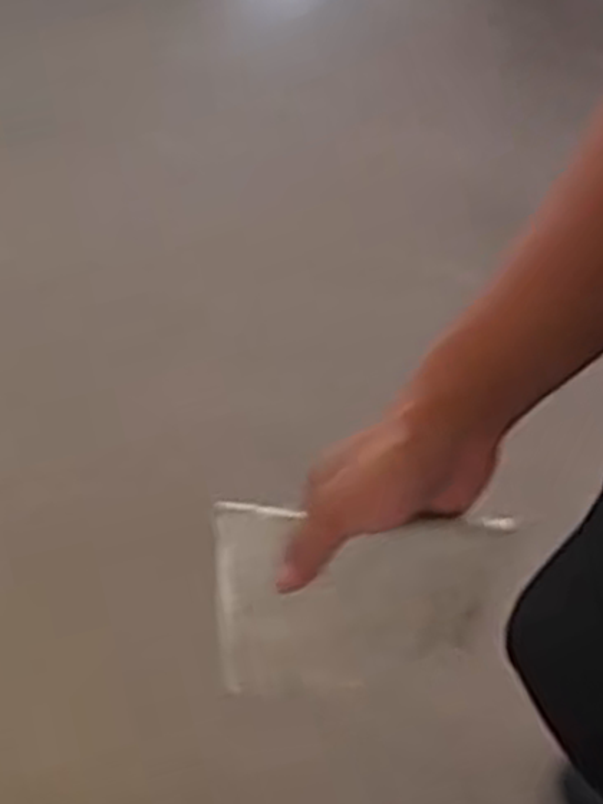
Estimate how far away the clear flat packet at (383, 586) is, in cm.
61.5
